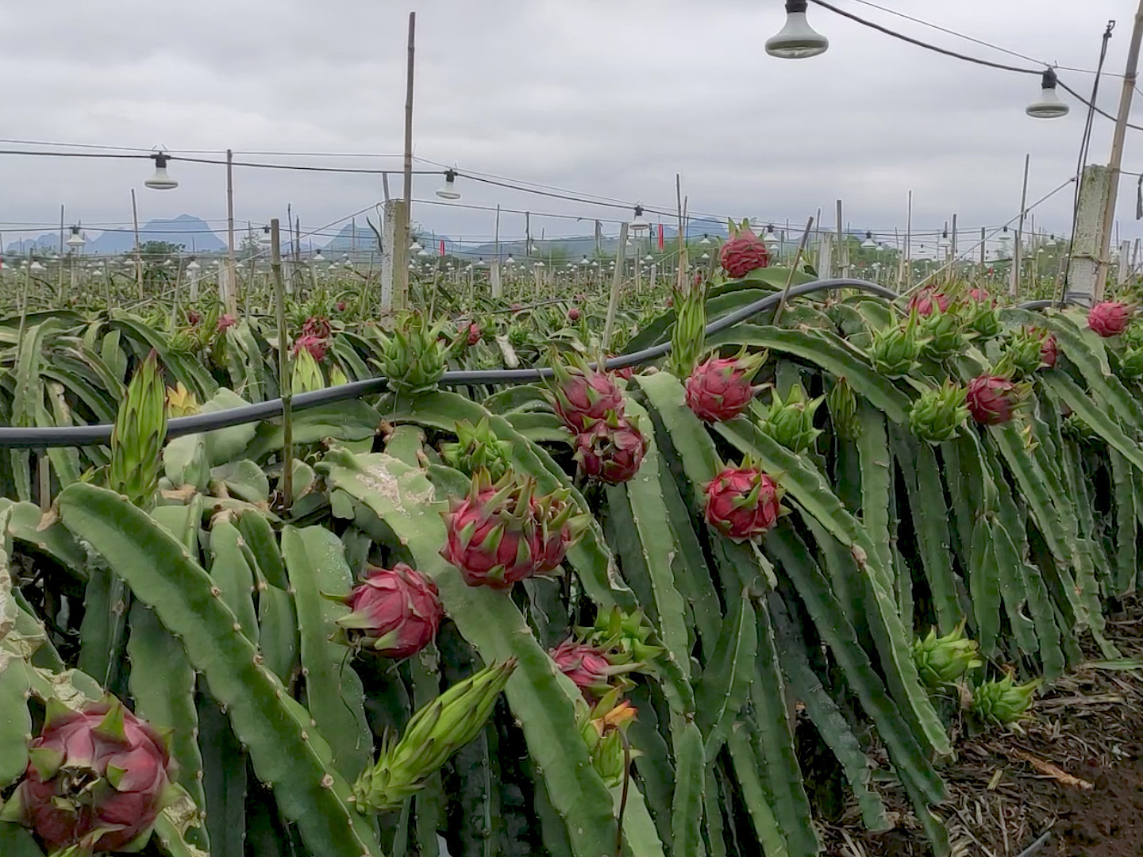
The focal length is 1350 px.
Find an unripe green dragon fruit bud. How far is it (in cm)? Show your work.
Location: (430, 739)
Opposite edges: (358, 809), (514, 659)
Span in the image = sqrt((514 - 358)**2 + (809 - 659)**2) = 216 px
Physical span ~ 22.5 cm
Distance from the camera = focal length * physical span / span in the image = 1350 * 22.5 / 216 = 140.6 cm
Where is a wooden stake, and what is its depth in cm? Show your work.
Location: (283, 368)
Opposite edges: (275, 217), (290, 505)
Span in the image = sqrt((290 - 275)**2 + (505 - 217)**2) = 288 px
Physical span ~ 36.7 cm
Distance from the camera = focal length * physical span / span in the image = 1350 * 36.7 / 288 = 172.0 cm
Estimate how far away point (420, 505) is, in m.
1.67
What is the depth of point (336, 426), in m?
1.96
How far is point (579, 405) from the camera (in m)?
1.97
